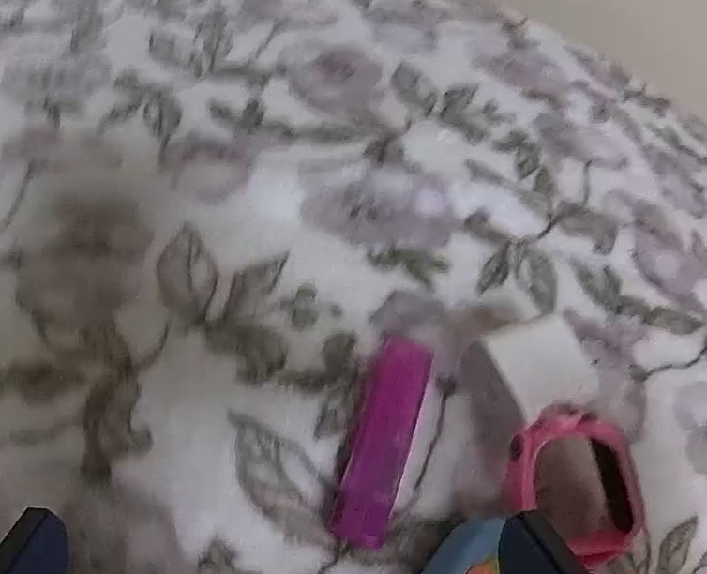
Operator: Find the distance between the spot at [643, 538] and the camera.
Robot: 200 mm.
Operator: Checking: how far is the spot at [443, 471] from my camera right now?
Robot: 202 mm.
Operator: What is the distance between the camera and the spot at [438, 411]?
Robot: 215 mm.
